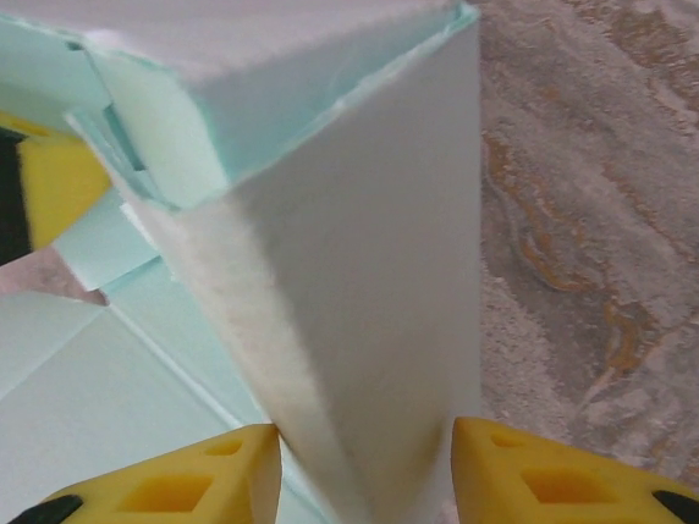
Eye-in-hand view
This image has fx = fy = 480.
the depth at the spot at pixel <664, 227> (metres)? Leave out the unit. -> 0.204
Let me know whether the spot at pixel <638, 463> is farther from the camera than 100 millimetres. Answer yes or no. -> Yes
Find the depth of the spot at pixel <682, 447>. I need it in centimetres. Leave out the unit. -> 18.3
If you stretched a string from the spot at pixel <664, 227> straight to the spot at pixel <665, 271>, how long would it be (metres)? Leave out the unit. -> 0.020
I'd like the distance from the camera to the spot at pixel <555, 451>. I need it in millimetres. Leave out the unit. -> 75
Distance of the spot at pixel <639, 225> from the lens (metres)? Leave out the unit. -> 0.207
